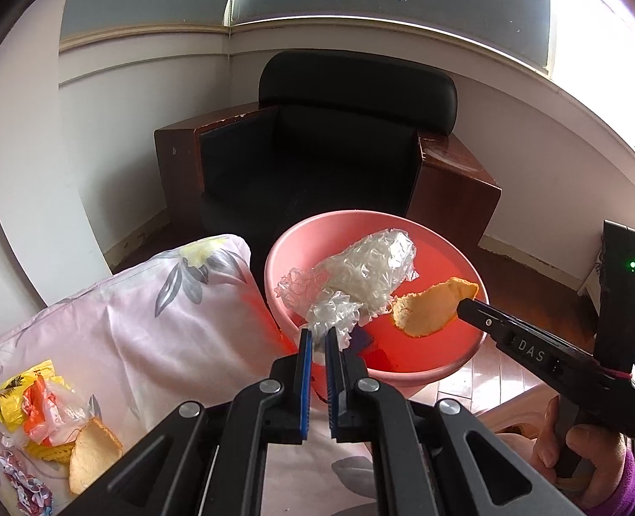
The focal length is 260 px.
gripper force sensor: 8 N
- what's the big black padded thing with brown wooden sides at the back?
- an armchair
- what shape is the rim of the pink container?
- round
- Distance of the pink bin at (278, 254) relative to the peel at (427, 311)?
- 148 mm
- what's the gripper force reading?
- The gripper force sensor reads 8 N.
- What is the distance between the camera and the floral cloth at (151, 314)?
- 214 mm
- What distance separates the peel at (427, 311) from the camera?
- 214 mm
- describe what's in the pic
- Two black grippers are near a pink bucket with crumpled clear plastic and a piece of peel at it, next to a floral cloth with wrappers on it and a black armchair behind.
